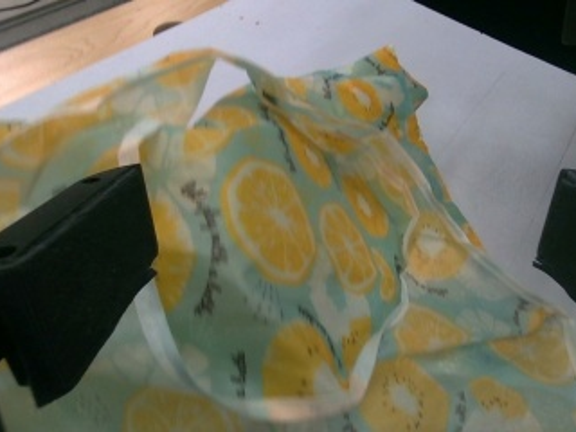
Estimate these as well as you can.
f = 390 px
For this image, determine the depth of the spot at column 166, row 155.
1. 99 millimeters
2. 152 millimeters
3. 235 millimeters
4. 362 millimeters
2
the depth at the spot at column 78, row 76?
1. 1458 millimeters
2. 171 millimeters
3. 714 millimeters
4. 349 millimeters
4
For the spot at column 157, row 146 and the spot at column 6, row 112, whose distance to the camera is larger?
1. the spot at column 6, row 112
2. the spot at column 157, row 146
1
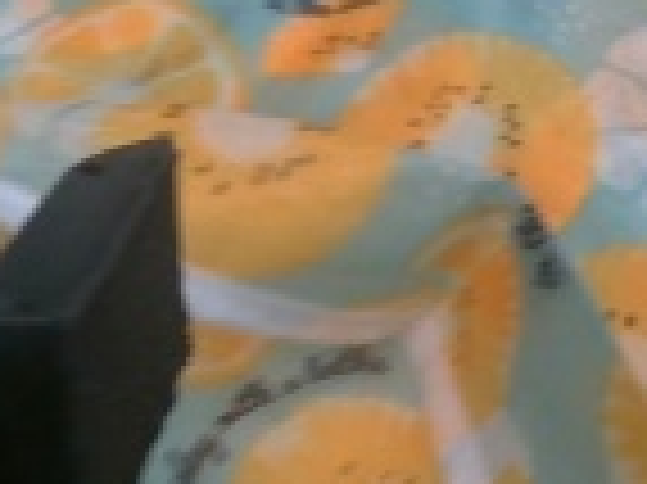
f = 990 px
For this image, determine the depth of the spot at column 418, row 205.
1. 173 millimeters
2. 335 millimeters
3. 89 millimeters
1
the depth at the spot at column 391, row 404?
1. 160 millimeters
2. 77 millimeters
3. 37 millimeters
4. 331 millimeters
1
For the spot at column 11, row 468 and the spot at column 418, row 314, whose distance to the camera is larger?
1. the spot at column 11, row 468
2. the spot at column 418, row 314
2
